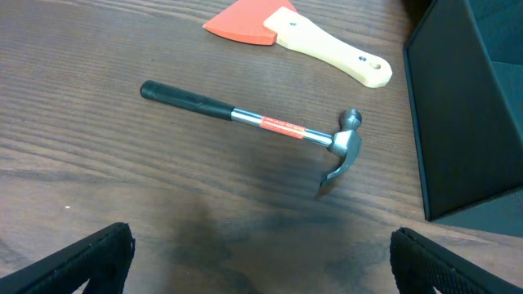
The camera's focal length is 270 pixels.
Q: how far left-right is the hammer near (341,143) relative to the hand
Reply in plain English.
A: I need to move sideways to line up with the hammer near (341,143), and the move is 58mm to the right.
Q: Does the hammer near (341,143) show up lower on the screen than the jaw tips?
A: No.
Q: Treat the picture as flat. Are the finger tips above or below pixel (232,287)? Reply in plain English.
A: In the picture, the finger tips are above pixel (232,287).
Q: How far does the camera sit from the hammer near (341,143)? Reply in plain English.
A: Relative to the camera, the hammer near (341,143) sits at a depth of 196mm.
